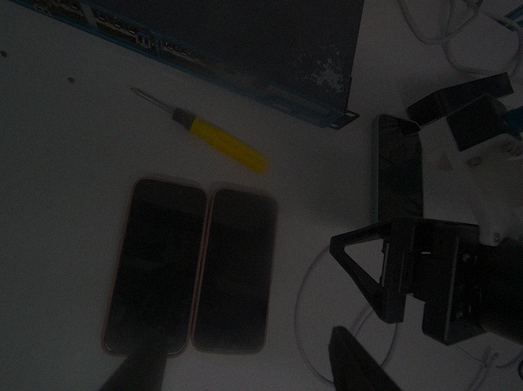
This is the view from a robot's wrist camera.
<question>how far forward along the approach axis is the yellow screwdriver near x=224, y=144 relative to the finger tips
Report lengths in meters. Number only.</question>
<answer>0.199</answer>
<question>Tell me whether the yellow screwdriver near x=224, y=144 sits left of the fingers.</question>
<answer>Yes.</answer>
